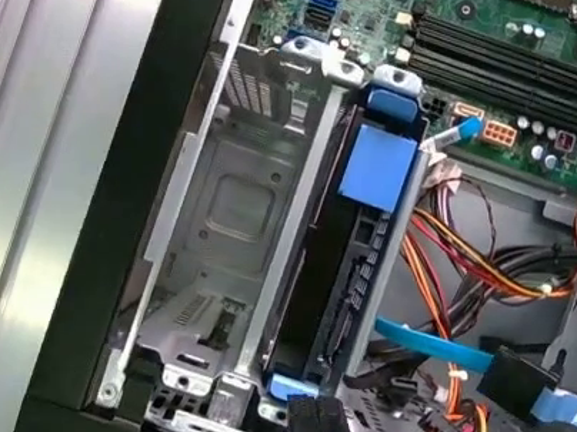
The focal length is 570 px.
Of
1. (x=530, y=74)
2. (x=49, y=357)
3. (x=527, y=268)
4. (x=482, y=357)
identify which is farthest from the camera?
(x=530, y=74)

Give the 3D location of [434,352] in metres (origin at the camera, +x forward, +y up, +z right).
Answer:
(0.238, -0.057, 0.061)

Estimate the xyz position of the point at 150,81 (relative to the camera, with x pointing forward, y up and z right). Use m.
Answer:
(0.179, 0.043, -0.044)

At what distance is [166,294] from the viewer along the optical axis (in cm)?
34.4

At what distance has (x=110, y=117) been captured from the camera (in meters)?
0.353

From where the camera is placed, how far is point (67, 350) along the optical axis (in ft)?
0.590

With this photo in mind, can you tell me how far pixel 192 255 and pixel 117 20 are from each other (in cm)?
15.7

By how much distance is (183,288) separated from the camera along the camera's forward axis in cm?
33.8

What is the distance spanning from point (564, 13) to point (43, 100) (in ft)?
1.070

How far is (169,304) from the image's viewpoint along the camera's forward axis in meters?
0.275

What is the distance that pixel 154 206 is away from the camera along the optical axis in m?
0.182

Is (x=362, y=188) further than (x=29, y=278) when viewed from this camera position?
No

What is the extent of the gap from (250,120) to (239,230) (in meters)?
0.068

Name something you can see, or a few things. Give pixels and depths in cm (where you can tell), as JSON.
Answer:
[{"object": "black case wall", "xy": [159, 168], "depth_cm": 18.0}, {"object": "disk", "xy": [356, 240], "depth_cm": 20.3}, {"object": "blue flat cable", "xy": [437, 344]}]

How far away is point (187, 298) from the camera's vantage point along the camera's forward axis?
0.304 metres

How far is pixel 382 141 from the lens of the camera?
0.196 m

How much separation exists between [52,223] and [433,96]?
0.248 metres

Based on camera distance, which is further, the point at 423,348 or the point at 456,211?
the point at 456,211
